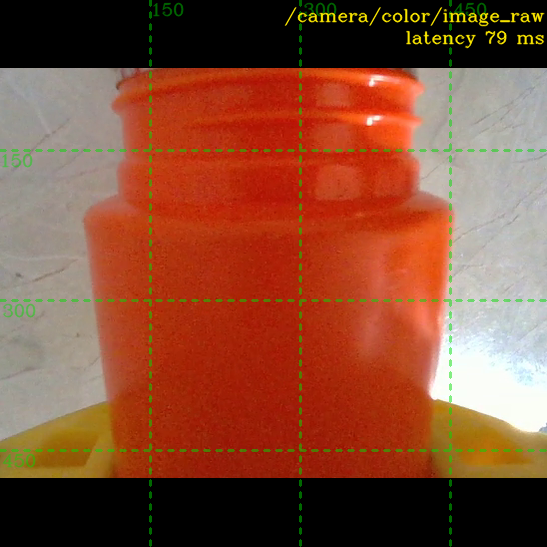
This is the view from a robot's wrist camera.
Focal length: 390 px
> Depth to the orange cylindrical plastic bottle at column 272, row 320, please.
1.9 inches
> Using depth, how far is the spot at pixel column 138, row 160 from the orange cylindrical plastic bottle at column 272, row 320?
1.2 inches
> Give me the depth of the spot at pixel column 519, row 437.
2.5 inches
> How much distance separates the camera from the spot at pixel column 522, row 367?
8.4 inches
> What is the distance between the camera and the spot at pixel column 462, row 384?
7.7 inches
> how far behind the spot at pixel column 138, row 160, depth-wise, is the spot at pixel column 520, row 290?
5.2 inches
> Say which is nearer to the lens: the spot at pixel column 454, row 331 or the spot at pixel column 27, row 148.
the spot at pixel column 27, row 148
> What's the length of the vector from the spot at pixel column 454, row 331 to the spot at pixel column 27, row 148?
6.8 inches
